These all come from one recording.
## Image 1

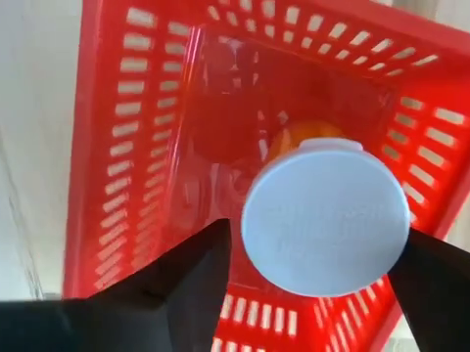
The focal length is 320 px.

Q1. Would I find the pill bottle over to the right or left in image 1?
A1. right

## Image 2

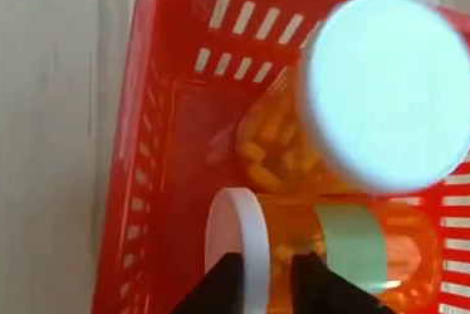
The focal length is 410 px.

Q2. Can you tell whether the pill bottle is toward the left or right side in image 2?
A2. right

